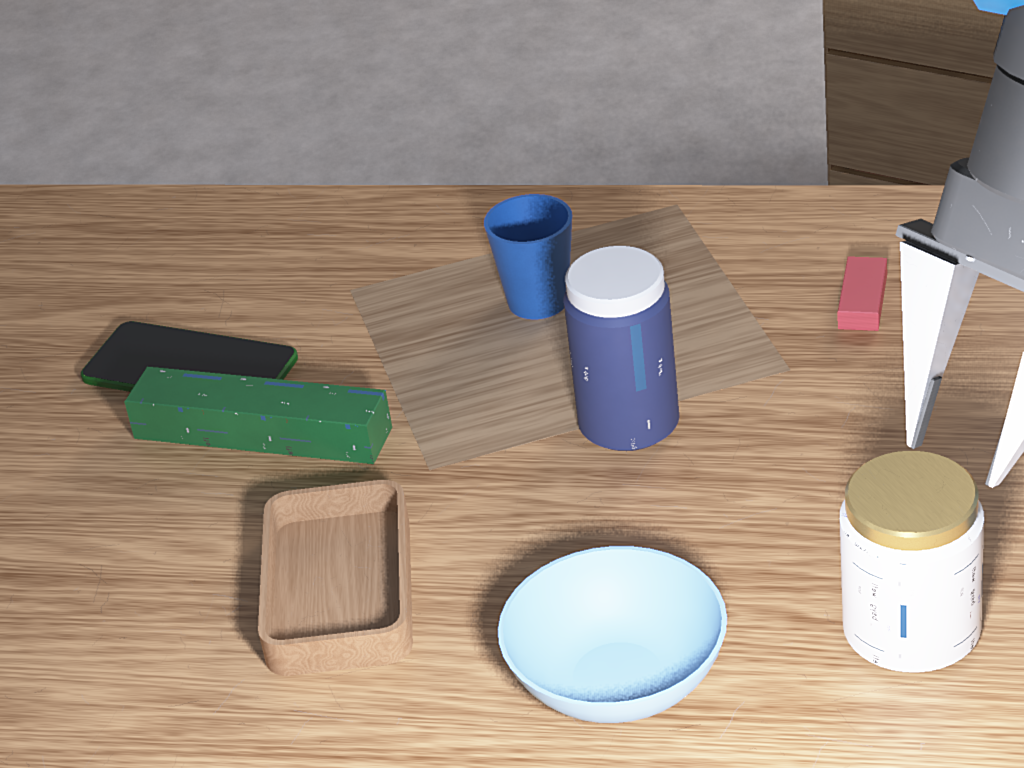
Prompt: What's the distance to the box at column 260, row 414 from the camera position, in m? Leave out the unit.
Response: 1.67

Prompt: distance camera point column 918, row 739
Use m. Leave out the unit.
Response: 1.41

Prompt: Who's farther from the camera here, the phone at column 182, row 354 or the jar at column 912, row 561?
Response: phone

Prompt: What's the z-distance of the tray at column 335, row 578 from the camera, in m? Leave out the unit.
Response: 1.57

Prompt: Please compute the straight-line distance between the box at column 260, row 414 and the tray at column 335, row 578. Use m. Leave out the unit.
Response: 0.16

